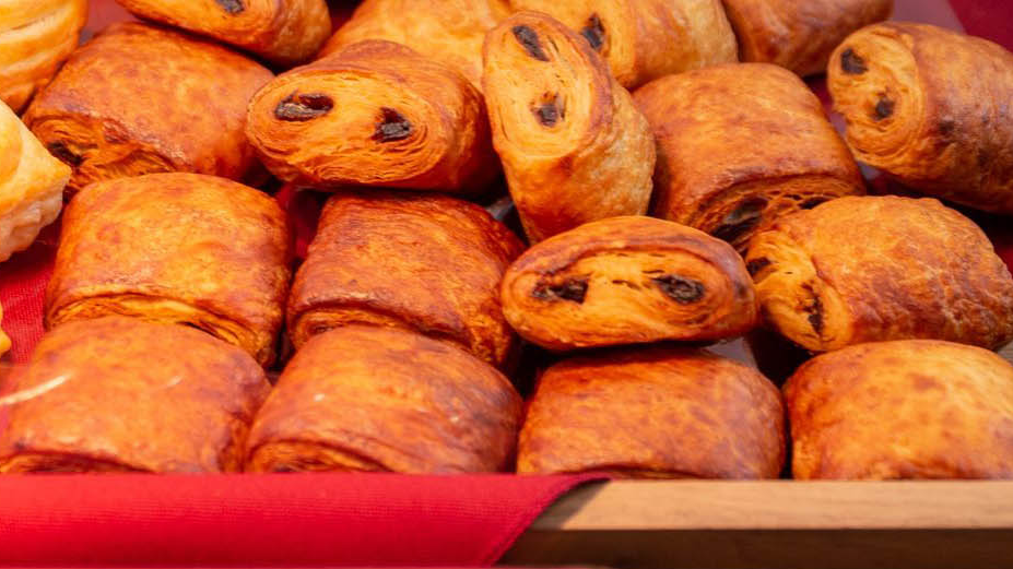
Q: How far do you reckon the point at (322, 91) is from the pain au chocolat at (385, 410)? (in millimeters)
A: 107
Q: How far is the point at (221, 214) to the point at (160, 269)? (in millimeters)
A: 26
Q: The pain au chocolat at (385, 410): more than 400mm from the lens or not? (Y/N)
A: Y
